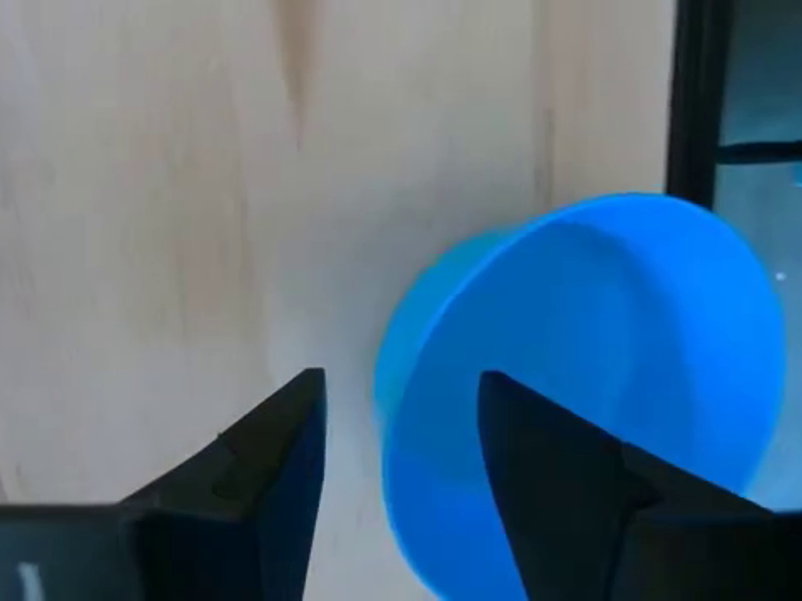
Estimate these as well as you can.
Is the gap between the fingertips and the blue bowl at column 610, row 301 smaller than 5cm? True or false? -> False
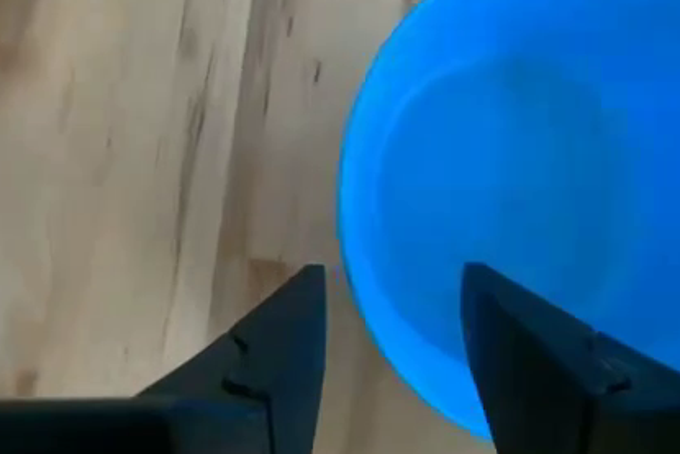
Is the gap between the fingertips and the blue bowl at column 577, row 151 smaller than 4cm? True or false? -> False
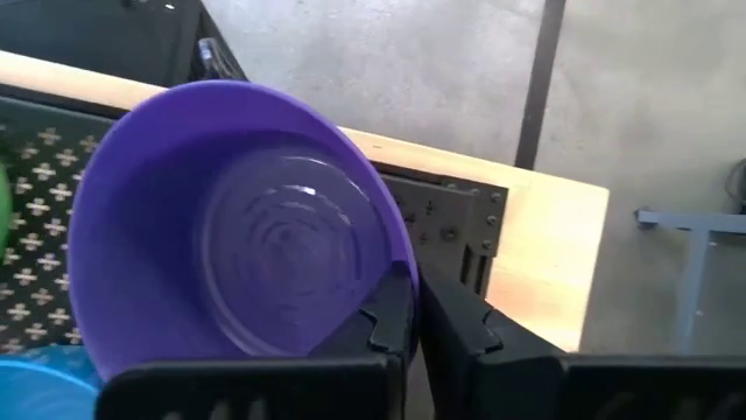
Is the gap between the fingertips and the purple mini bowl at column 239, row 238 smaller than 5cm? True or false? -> False
